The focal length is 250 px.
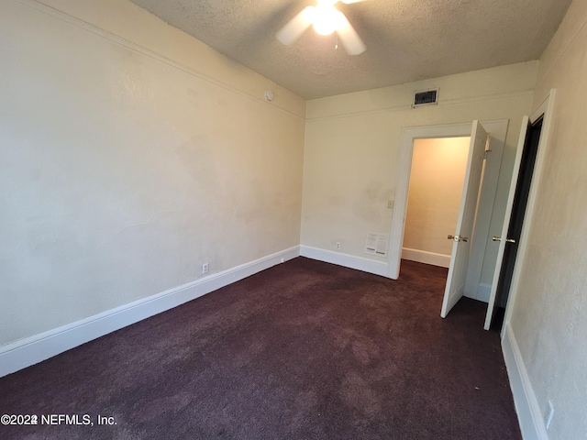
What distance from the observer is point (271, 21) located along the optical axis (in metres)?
2.16

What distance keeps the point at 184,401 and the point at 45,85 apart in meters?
2.31

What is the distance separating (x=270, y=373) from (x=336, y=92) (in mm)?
3735

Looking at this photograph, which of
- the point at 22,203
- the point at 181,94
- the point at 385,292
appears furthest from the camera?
the point at 385,292

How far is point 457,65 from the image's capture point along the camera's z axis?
2.82 metres

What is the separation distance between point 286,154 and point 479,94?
8.40ft

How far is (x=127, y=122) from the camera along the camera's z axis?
2.13m

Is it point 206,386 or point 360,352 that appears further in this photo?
point 360,352

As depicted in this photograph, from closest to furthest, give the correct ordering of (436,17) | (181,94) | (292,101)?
(436,17)
(181,94)
(292,101)

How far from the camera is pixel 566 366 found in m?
1.14

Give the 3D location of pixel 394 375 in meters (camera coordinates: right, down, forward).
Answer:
(0.76, 1.17, 1.88)

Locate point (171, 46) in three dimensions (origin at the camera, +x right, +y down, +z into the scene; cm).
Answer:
(-114, -163, 235)

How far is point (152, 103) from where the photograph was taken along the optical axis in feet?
7.48

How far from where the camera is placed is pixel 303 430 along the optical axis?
1439 millimetres

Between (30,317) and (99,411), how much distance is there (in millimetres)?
899

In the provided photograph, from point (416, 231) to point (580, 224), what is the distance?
3.54 m

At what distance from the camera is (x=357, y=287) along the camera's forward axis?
11.1 feet

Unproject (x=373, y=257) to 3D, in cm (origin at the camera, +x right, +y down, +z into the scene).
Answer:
(125, 58, 389)

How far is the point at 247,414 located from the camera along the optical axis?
59.9 inches

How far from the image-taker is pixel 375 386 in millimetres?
1779

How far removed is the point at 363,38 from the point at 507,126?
1943mm

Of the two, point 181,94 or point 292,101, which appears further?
point 292,101

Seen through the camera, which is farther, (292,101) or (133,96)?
(292,101)
